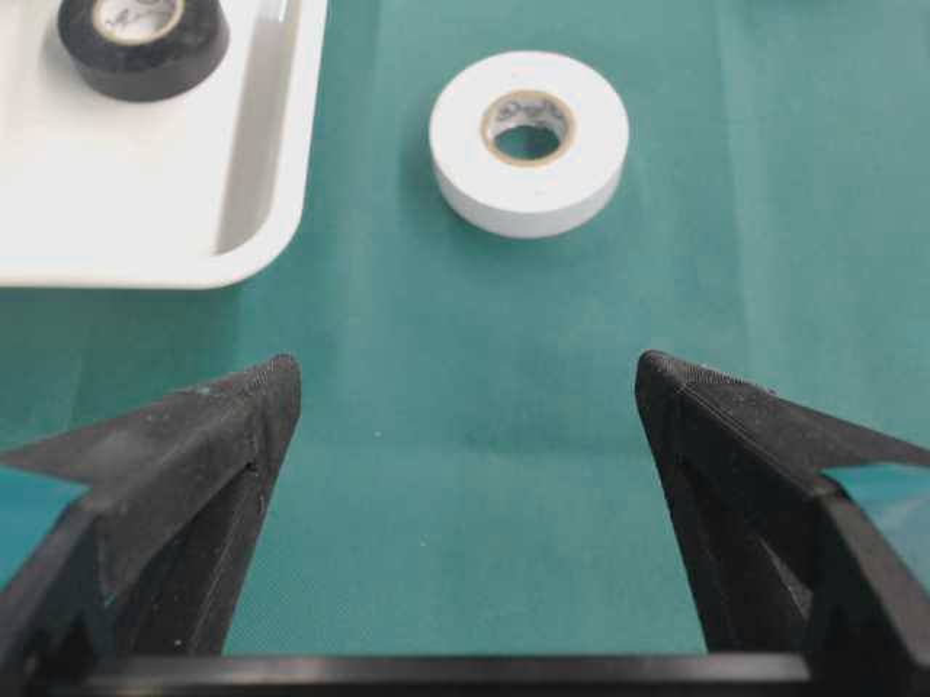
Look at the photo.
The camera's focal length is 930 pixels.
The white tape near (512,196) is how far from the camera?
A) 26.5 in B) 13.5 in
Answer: B
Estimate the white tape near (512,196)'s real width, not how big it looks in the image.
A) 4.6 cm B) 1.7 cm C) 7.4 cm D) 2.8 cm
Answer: C
